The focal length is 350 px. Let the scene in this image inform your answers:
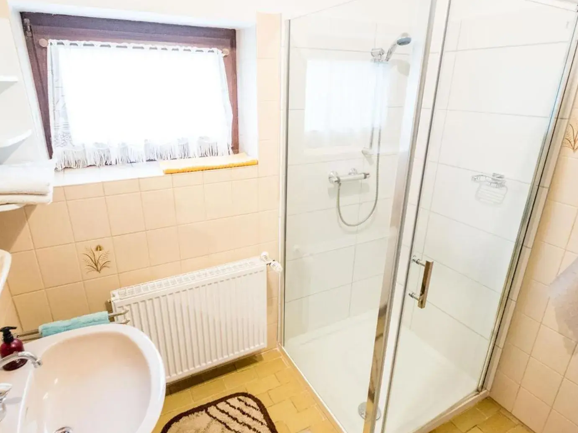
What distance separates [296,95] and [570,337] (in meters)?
1.57

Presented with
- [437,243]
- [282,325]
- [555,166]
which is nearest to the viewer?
[555,166]

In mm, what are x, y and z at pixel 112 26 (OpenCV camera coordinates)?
(-738, -792, 1422)

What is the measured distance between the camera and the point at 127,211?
146cm

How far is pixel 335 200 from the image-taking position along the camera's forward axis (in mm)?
1837

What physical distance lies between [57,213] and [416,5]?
1.43 m

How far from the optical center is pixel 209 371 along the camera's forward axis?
1982 mm

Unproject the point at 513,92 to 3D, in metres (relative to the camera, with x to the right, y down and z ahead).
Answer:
(0.90, -0.50, 1.41)

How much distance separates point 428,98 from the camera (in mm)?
1067

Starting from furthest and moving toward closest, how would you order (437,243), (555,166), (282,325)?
(282,325)
(437,243)
(555,166)

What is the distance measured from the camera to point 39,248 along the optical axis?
1355 mm

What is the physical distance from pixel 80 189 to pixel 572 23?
6.34 ft

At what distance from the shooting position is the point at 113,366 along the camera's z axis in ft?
3.89

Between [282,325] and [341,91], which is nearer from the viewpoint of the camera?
[341,91]

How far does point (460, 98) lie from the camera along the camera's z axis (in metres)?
1.46

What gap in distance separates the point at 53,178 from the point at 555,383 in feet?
7.38

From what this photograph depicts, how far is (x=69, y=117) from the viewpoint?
1.43 m

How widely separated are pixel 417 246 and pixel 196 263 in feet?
3.41

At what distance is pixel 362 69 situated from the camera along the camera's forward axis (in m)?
1.54

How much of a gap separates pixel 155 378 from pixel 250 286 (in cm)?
77

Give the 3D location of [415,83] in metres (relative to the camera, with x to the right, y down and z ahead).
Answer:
(0.35, -0.37, 0.97)

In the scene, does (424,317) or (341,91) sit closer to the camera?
(341,91)

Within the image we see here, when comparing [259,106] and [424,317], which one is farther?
[424,317]
